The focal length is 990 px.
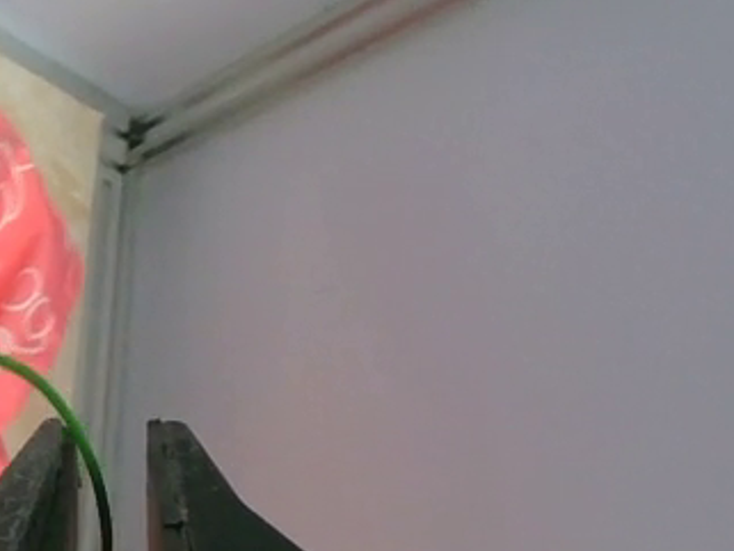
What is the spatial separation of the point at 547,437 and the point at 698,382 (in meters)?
0.073

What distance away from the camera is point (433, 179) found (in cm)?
60.9

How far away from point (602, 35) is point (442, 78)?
0.317 feet

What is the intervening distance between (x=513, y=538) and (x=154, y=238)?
36.4 centimetres

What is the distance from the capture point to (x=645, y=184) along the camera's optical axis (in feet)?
1.745

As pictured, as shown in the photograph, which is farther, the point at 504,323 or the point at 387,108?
the point at 387,108

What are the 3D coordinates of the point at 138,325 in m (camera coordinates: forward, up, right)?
(0.713, -0.037, -0.168)

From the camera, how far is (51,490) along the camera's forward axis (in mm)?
103

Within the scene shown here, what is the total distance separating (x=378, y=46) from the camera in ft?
2.205

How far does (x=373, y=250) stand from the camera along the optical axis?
61.5 centimetres

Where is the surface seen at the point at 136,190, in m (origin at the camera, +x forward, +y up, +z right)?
(0.752, 0.066, -0.179)

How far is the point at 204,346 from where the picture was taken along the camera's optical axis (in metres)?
0.668

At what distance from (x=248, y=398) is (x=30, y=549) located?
0.549 m

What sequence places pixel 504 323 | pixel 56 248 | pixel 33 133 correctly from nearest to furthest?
pixel 56 248, pixel 504 323, pixel 33 133

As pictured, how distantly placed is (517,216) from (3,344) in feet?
0.969

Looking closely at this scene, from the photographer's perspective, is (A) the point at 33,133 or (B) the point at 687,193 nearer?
(B) the point at 687,193

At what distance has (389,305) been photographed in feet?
1.946

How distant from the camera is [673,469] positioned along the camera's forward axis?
18.71 inches

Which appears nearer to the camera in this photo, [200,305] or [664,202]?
[664,202]

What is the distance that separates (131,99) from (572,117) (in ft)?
1.119

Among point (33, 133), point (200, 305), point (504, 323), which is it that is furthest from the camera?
point (200, 305)

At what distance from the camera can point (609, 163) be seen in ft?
1.797

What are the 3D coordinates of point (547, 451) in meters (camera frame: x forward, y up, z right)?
(0.510, -0.086, 0.084)
